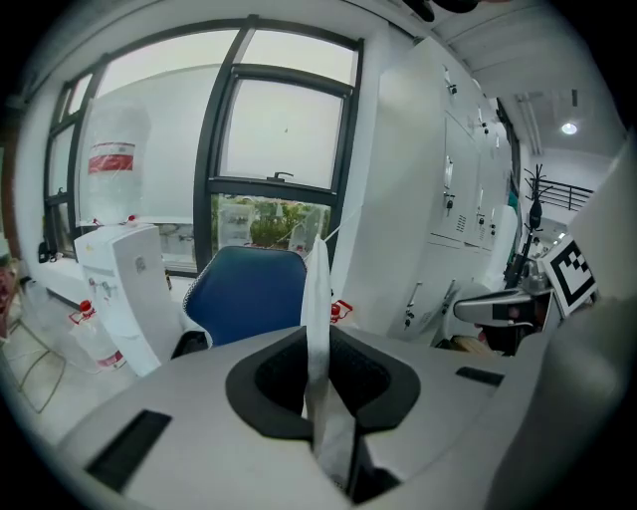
* **estimated depth of the cushion at (317, 320) (centimeters):** 9.3
* **estimated depth of point (221, 307) (centimeters):** 43.7
* **estimated depth of point (369, 224) (centimeters):** 75.9
